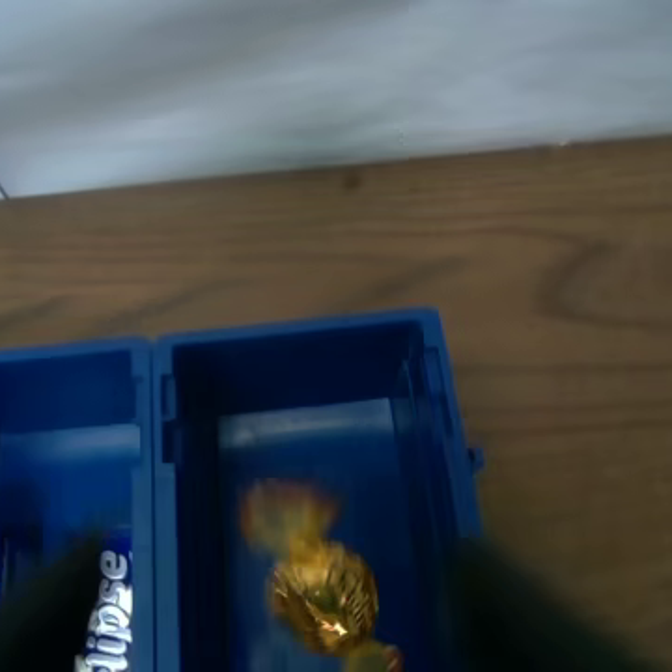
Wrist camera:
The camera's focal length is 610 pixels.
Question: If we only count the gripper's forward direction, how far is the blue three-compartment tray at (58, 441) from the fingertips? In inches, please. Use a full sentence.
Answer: The axial distance from the jaws to the blue three-compartment tray at (58, 441) is 6 in.

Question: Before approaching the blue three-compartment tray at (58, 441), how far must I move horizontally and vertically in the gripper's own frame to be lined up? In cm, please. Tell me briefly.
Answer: Shift 11 cm to the left and 10 cm down.

